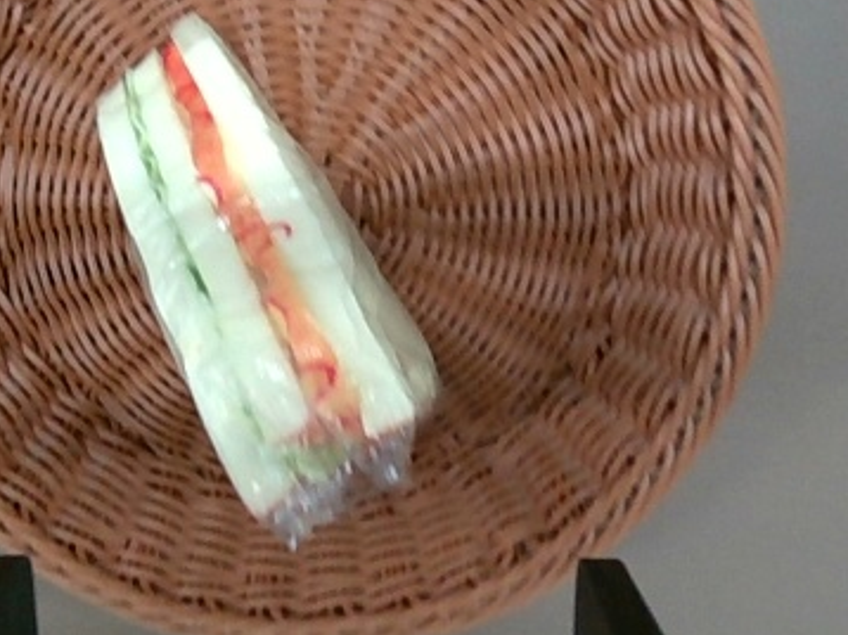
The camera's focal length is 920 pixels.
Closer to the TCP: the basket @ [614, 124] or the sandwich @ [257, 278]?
the sandwich
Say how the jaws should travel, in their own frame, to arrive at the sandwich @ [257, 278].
left by 0.019 m, then up by 0.039 m, then forward by 0.081 m
